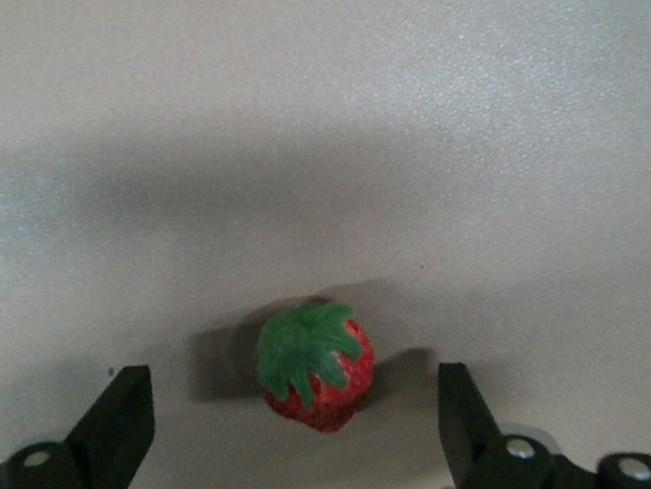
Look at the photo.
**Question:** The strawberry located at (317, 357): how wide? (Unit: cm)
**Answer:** Approx. 3.0 cm

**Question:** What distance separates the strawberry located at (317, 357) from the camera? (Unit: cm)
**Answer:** Approx. 14.2 cm

